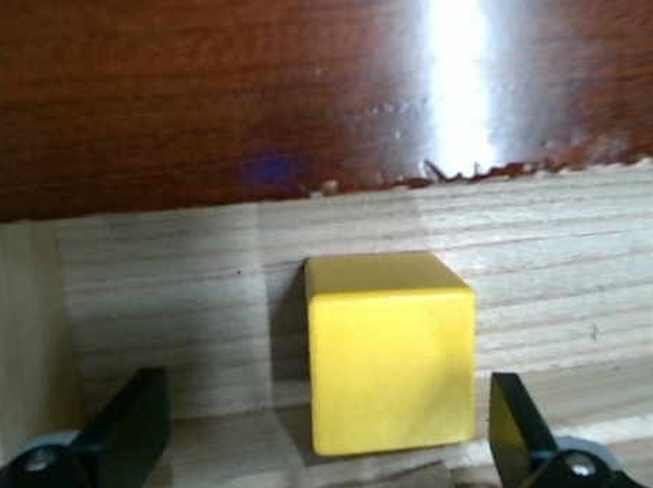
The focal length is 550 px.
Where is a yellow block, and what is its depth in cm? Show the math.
Position in the image: (390, 317)
Edge pixels: (310, 356), (472, 350)
Size in the image = sqrt((472 - 310)^2 + (356 - 350)^2) = 162 px
True size ≈ 4.8 cm
Depth = focal length * true size / size in the image = 550 * 4.8 / 162 = 16.3 cm
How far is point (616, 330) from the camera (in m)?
0.221
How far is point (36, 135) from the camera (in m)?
0.105
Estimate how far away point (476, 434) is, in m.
0.182
